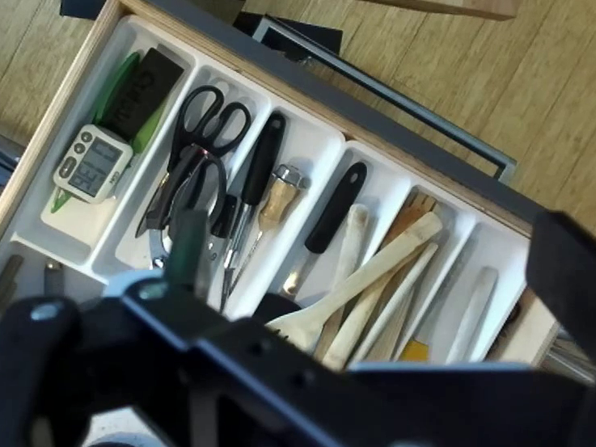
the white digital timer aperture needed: 2.5 in.
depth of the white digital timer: 26.2 in.
